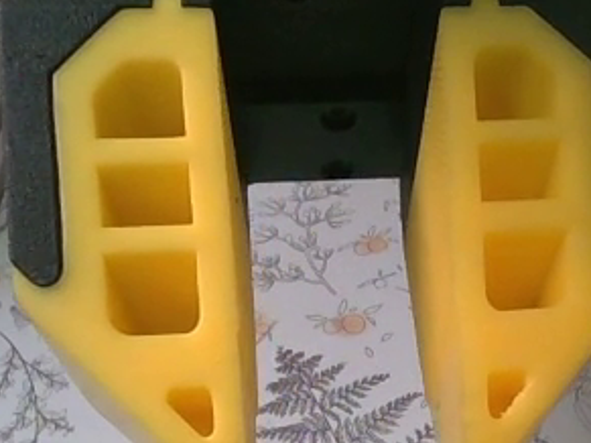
- Need depth of the spot at pixel 559,427 from the camera. Measure in cm.
- 31.7 cm
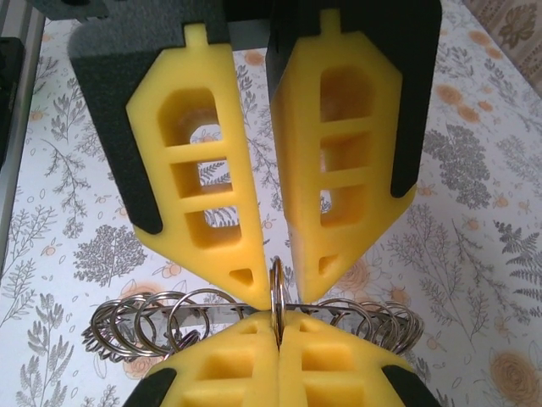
- Need depth of the spot at pixel 438,346 from the camera. Measure in cm.
- 30.1 cm
